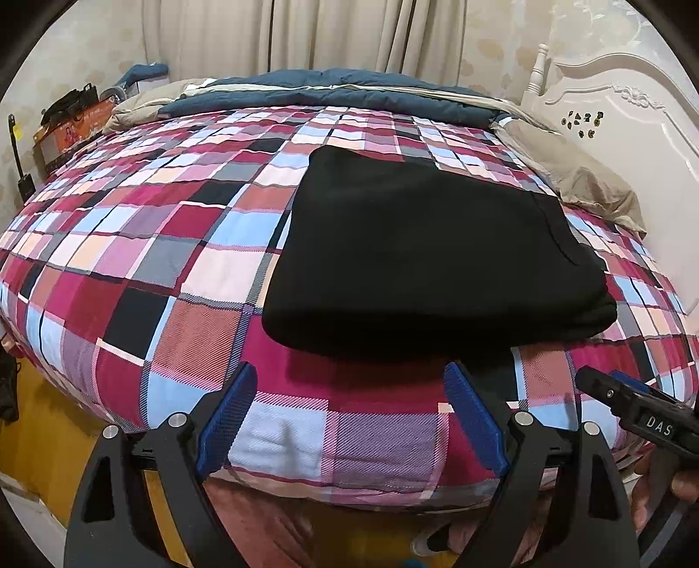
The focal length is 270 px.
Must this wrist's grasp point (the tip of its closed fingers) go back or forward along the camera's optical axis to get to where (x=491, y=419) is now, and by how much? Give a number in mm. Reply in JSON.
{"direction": "back", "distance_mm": 60}

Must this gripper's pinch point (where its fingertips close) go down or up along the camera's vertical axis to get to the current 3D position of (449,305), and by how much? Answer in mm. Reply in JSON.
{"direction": "up", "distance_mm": 28}

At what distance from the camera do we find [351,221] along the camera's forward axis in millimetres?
170

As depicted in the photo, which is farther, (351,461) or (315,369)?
(315,369)

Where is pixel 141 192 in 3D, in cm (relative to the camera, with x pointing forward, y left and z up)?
(28.2, 30.2, 14.4)

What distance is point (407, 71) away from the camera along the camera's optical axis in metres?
1.139

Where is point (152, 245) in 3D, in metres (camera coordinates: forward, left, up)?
(0.212, 0.197, 0.047)

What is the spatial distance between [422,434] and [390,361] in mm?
52

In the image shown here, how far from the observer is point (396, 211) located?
0.605 ft

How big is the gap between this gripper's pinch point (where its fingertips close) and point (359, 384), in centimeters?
3.6

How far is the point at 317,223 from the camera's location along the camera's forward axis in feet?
0.552

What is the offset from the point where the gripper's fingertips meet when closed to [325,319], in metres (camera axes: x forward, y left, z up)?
(-0.002, 0.012, 0.022)

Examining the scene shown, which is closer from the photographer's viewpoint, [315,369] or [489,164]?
[315,369]

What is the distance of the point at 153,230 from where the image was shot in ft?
0.742

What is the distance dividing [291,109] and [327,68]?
3.099 feet

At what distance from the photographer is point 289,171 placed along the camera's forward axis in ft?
1.091

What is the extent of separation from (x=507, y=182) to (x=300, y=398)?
528 millimetres

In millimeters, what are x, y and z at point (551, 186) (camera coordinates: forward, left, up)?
(458, -471, 246)

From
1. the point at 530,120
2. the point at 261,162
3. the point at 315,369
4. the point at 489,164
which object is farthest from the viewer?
the point at 530,120

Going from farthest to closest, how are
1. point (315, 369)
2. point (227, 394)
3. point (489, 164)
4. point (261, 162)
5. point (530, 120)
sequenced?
point (530, 120), point (489, 164), point (261, 162), point (315, 369), point (227, 394)

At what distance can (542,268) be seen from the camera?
172 millimetres

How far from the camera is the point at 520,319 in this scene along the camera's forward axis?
0.145 m

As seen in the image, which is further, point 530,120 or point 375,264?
point 530,120

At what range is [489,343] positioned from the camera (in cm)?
16.9

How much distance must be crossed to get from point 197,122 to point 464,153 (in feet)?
2.422

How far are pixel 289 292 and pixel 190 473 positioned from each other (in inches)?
3.81
